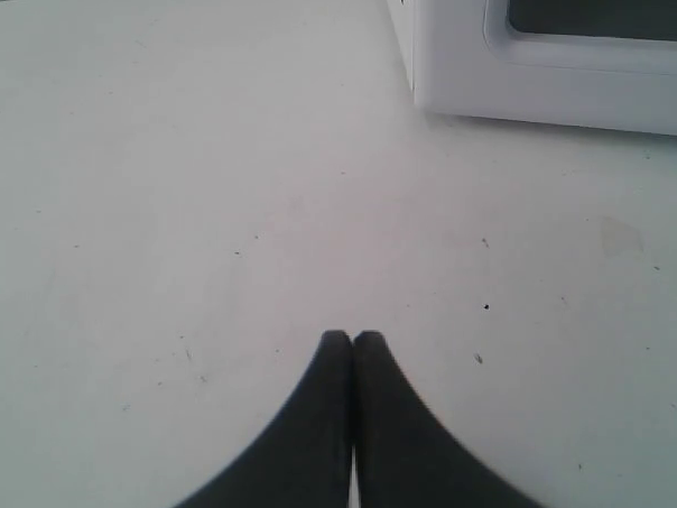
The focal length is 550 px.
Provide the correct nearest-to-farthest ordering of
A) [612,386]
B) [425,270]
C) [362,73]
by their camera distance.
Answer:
[612,386] < [425,270] < [362,73]

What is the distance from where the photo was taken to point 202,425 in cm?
25.5

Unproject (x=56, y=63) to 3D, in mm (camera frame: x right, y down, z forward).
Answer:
(-269, -182, 525)

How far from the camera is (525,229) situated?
333mm

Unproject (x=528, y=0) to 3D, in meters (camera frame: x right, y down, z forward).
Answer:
(0.120, -0.160, 0.342)

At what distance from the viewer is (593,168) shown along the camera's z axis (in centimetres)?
36.8

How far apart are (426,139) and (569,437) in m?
0.232

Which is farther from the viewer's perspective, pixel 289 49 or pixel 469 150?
pixel 289 49

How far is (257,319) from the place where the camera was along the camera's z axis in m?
0.298

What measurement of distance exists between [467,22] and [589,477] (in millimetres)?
270

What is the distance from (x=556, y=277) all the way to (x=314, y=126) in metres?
0.216

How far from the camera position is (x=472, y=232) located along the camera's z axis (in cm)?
33.5

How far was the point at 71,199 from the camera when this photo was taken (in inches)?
15.16

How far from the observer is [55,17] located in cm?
59.7

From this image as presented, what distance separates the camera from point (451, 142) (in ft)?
1.302

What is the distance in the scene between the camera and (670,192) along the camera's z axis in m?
0.346

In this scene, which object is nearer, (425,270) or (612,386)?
(612,386)

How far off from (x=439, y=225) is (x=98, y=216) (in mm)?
224

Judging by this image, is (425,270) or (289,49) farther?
(289,49)

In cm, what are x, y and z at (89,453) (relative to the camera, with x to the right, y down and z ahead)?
(-11.0, 8.8, 25.2)

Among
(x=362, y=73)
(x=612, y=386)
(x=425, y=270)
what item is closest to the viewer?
(x=612, y=386)

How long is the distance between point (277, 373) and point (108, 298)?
114 mm

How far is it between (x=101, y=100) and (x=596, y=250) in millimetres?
407
